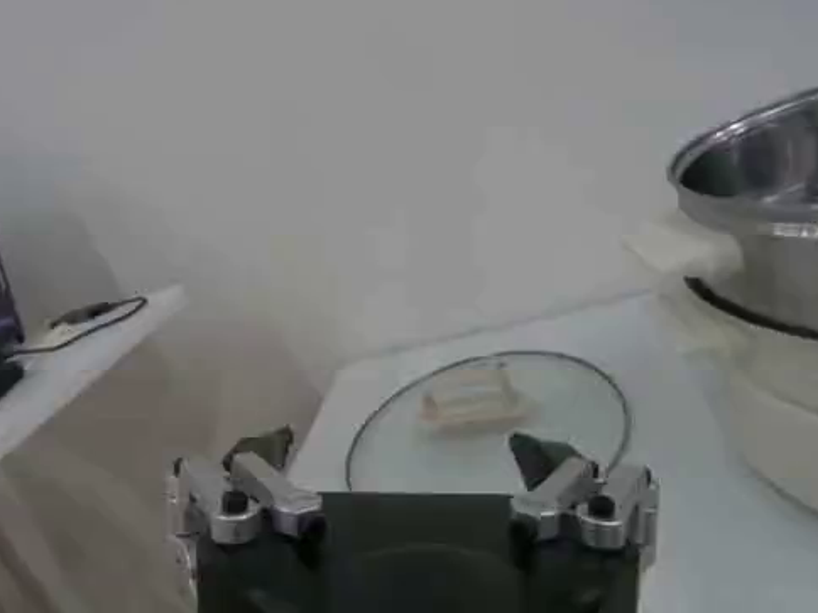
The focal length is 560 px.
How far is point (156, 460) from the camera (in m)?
1.058
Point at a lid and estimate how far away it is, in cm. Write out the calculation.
Pixel: (433, 436)
Opposite edges: (369, 422), (627, 422)
Span in the image = 627 - 369 = 258 px
True span: about 28.4 cm
Depth = focal length * true span / span in the image = 560 * 28.4 / 258 = 61.6 cm
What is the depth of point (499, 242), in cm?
72.2
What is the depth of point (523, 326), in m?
0.744
